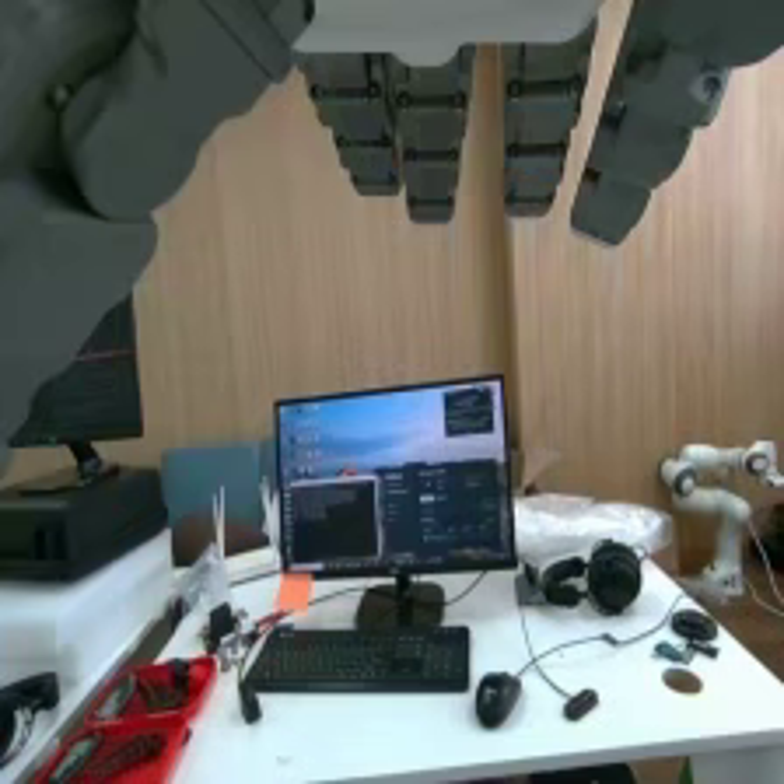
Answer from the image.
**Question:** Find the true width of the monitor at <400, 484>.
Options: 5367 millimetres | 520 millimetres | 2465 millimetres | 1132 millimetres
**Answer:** 520 millimetres

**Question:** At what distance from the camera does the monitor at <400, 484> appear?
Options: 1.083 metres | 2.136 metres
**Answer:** 1.083 metres

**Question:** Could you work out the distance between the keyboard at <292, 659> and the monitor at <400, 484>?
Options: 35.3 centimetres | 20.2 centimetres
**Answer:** 35.3 centimetres

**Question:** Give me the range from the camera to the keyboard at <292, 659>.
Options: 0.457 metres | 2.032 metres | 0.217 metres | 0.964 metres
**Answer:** 0.964 metres

